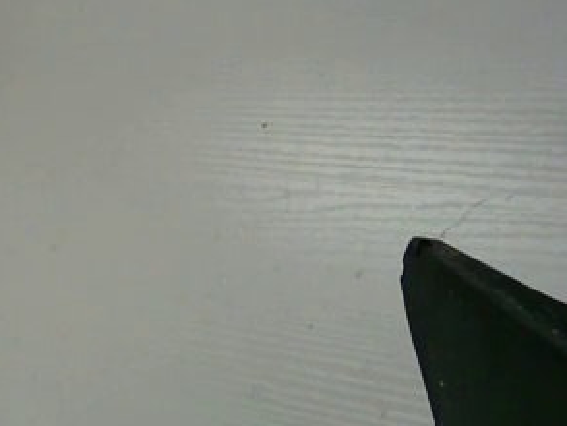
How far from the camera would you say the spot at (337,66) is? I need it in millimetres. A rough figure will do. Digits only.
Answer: 334
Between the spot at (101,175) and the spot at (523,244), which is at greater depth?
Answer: spot at (101,175)
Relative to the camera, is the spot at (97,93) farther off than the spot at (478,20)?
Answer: Yes
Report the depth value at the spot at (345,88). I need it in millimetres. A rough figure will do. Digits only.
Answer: 330
